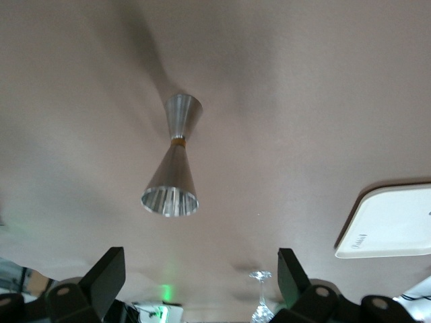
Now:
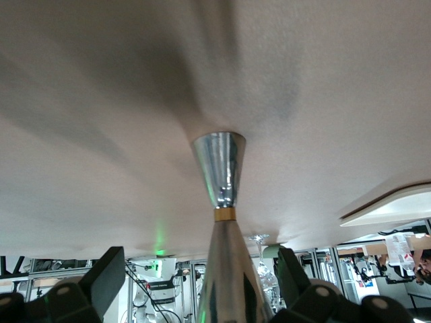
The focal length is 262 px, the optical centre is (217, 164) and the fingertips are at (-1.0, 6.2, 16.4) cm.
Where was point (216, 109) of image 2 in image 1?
[176, 73]
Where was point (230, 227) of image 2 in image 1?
[178, 149]
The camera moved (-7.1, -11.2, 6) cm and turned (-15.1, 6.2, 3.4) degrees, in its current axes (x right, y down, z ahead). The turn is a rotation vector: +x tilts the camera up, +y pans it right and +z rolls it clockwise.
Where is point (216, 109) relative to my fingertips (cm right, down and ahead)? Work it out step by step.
Same point in image 1: (176, 73)
Lens distortion: small
Corrected for the turn = (176, 73) rotated by (15.1, -6.2, -3.4) degrees = (129, -14)
Shift in y = -14 - 109 = -123 px
Pixels from centre = -14 - 164 = -178 px
Depth = (focal length * move down - pixels from centre * move ahead) / shift = (262 * (-11.2) - (-178) * 6) / (-123) = (-2934.4 - (-1068)) / (-123) = -1866.4 / (-123) = 15.2 cm
Right of the camera = (x - centre x) * depth / focal length = (216 - 217) * 15.2 / 262 = -0.1 cm
Down from the camera = (y - centre y) * depth / focal length = (109 - 164) * 15.2 / 262 = -3.2 cm
Offset = (right, down, depth) - fingertips = (-0.1, -3.2, 15.2) - (-1.0, 6.2, 16.4) = (0.9, -9.4, -1.2) cm
Is that point where the fingertips would close? no
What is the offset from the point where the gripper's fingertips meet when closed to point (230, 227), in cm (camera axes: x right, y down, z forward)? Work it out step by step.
Same point in image 1: (178, 149)
Lens distortion: small
Corrected for the turn = (178, 149) rotated by (15.1, -6.2, -3.4) degrees = (142, 79)
Shift in y = 79 - 227 = -148 px
Pixels from centre = 79 - 164 = -85 px
Depth = (focal length * move down - pixels from centre * move ahead) / shift = (262 * (-11.2) - (-85) * 6) / (-148) = (-2934.4 - (-510)) / (-148) = -2424.4 / (-148) = 16.4 cm
Right of the camera = (x - centre x) * depth / focal length = (230 - 217) * 16.4 / 262 = 0.8 cm
Down from the camera = (y - centre y) * depth / focal length = (227 - 164) * 16.4 / 262 = 3.9 cm
Offset = (right, down, depth) - fingertips = (0.8, 3.9, 16.4) - (-1.0, 6.2, 16.4) = (1.8, -2.3, 0.0) cm
Is that point where the fingertips would close? no
